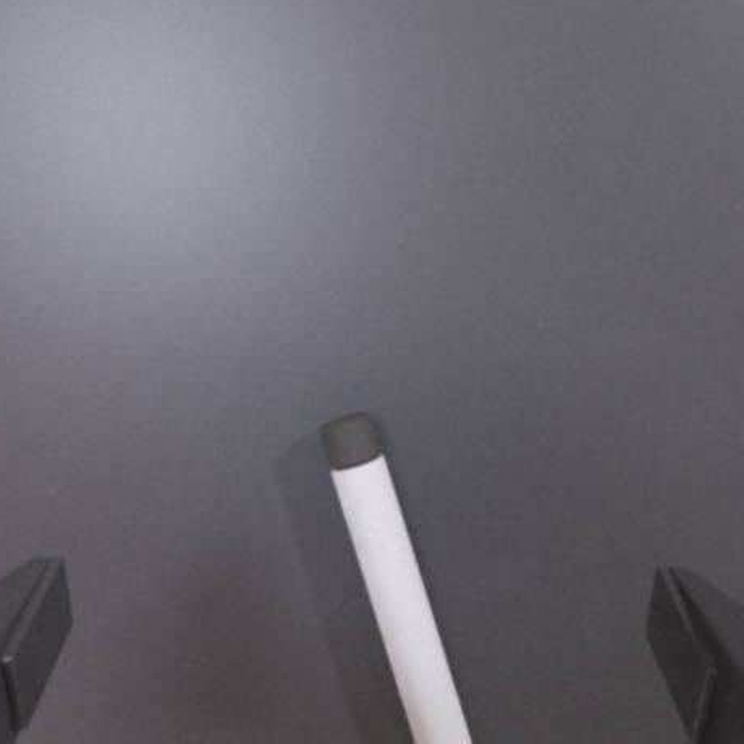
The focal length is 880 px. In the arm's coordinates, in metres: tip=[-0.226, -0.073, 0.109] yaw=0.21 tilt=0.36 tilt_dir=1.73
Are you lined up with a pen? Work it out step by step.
Pen: at (393, 579)
Spot straight below the gripper: (353, 503)
Error right in the picture ≈ 0.008 m
Error up in the picture ≈ -0.015 m
Picture right, in the arm's axes = (cos(yaw), sin(yaw)) = (cos(0.21), sin(0.21)) = (0.978, 0.208)
Picture up, in the arm's axes = (-sin(yaw), cos(yaw)) = (-0.208, 0.978)
Move = error right · picture right + error up · picture up = 0.008 · (0.978, 0.208) + (-0.015) · (-0.208, 0.978) = (0.011, -0.013) m
New position = tip + move = (-0.226, -0.073) + (0.011, -0.013) = (-0.215, -0.086) m
Length of the move = √(0.011² + (-0.013)²) = 0.017 m
Lined up (within 0.02 m)? 0.017 < 0.02, so yes
